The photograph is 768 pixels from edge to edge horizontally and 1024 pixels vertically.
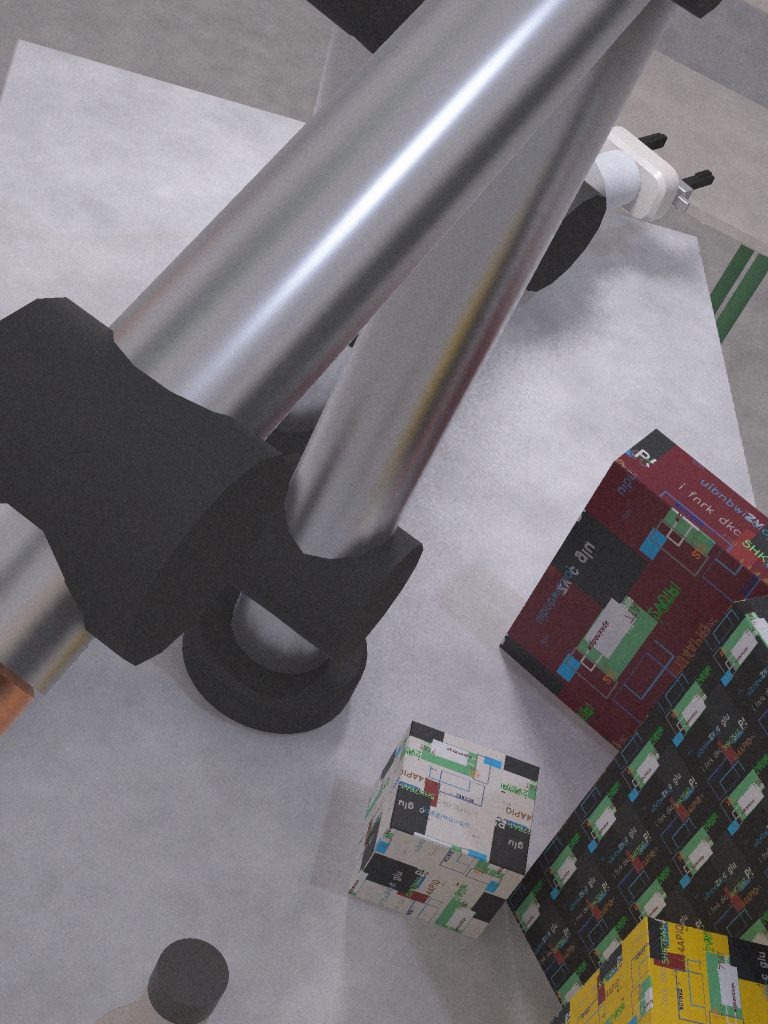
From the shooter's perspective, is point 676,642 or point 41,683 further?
point 676,642

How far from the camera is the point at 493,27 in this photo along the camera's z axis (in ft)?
2.074

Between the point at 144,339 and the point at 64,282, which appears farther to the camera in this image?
the point at 64,282

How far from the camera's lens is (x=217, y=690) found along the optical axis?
40.33 inches

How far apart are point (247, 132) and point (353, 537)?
2.162 ft

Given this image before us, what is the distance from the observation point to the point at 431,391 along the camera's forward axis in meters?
0.875

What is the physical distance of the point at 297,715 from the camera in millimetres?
1026

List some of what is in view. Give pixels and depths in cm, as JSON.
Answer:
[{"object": "box", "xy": [446, 831], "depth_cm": 93.6}]

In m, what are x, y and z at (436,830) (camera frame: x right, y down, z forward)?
(0.030, 0.184, 0.934)

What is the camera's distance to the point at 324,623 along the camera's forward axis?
96.2cm

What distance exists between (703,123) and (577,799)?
1.901 meters

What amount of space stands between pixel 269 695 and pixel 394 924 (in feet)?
0.525

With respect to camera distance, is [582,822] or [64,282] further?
[64,282]

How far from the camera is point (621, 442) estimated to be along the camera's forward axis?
4.466ft

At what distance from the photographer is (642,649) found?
1.075 metres

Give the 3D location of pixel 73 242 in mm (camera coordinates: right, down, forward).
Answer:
(-250, -217, 1301)

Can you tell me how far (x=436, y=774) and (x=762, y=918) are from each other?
222mm

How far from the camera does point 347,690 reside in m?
1.043
